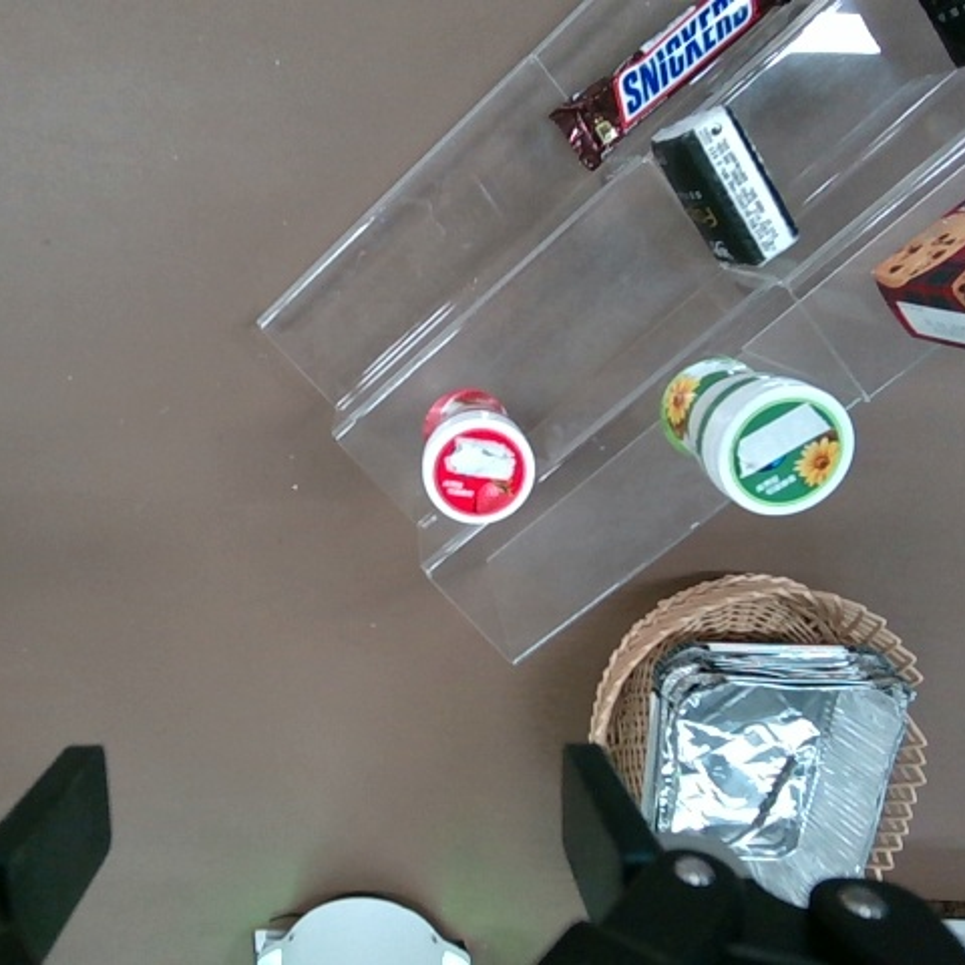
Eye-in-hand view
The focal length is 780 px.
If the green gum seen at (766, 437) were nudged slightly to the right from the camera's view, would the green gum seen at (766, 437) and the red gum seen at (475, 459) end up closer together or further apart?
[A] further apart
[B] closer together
[A]
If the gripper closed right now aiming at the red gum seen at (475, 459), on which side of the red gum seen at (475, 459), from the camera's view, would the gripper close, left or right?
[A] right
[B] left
[B]
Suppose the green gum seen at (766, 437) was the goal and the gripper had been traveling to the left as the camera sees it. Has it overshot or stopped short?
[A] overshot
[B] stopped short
[A]
